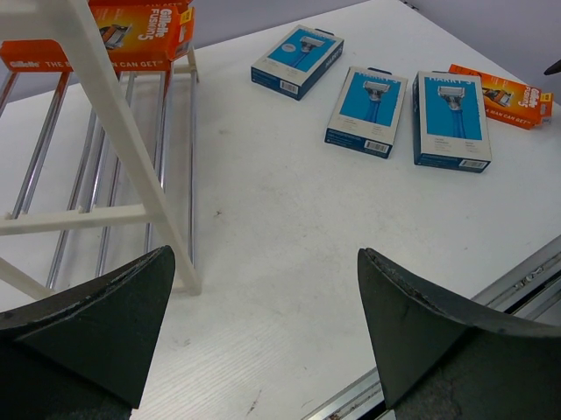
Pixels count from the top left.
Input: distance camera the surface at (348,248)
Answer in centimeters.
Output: The depth is 48.7 cm.
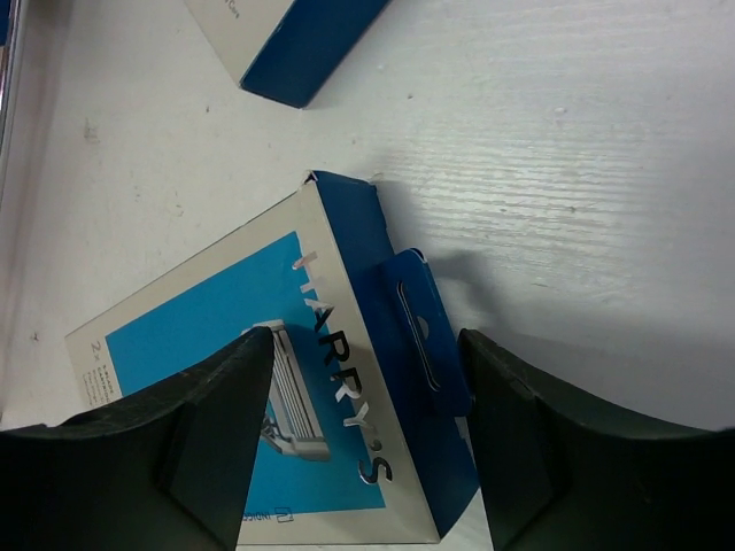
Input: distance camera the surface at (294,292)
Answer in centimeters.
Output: The depth is 14.1 cm.
